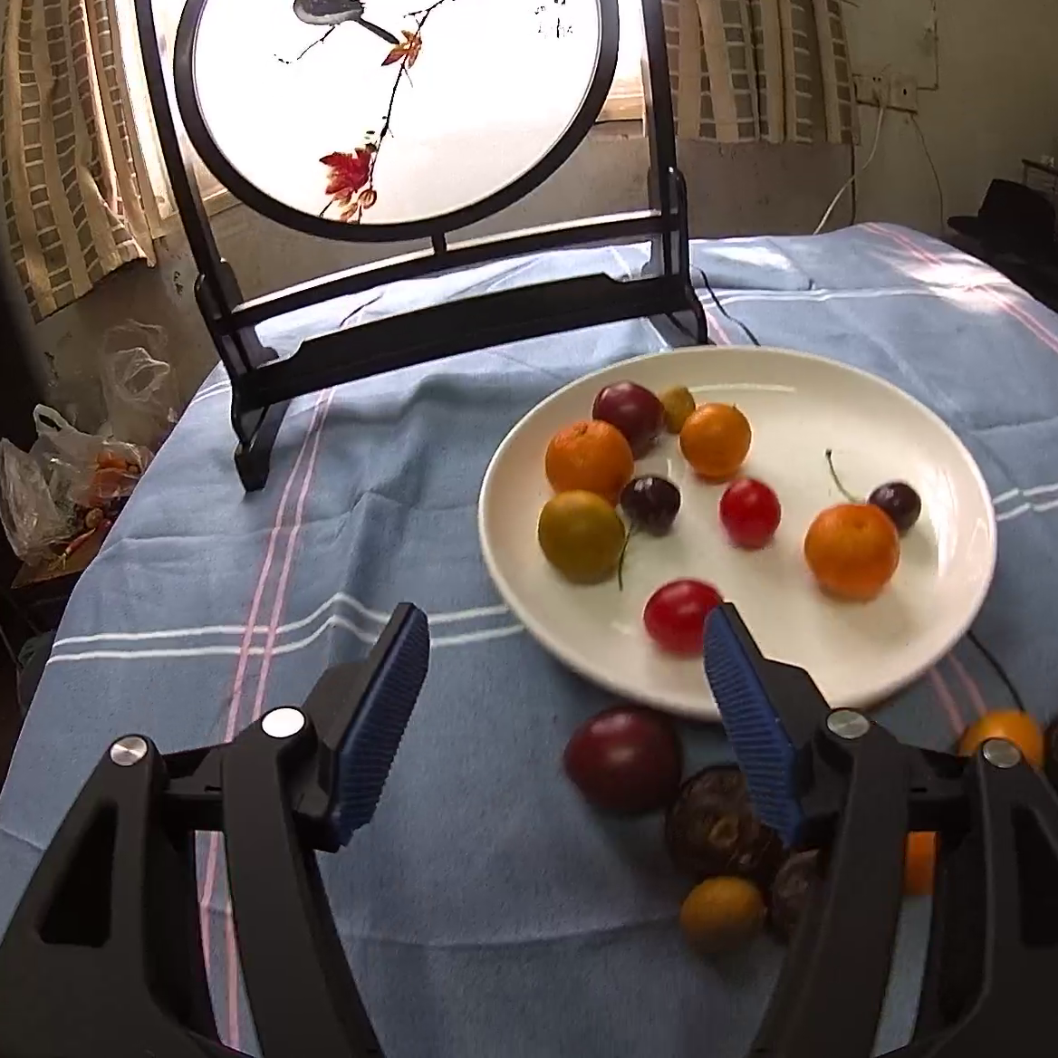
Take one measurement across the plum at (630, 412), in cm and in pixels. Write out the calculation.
True size: about 4.0 cm
Opposite edges: (603, 389), (658, 435)
Apparent size = sqrt((658 - 603)^2 + (435 - 389)^2) = 72 px
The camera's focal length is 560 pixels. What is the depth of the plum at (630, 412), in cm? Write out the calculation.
Distance from the camera = focal length * true size / apparent size = 560 * 4.0 / 72 = 31.1 cm
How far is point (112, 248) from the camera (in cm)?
67.3
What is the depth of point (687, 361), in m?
0.350
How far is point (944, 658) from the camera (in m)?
0.192
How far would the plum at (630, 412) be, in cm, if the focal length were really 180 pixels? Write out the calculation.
Distance from the camera = focal length * true size / apparent size = 180 * 4.0 / 72 = 10.0 cm
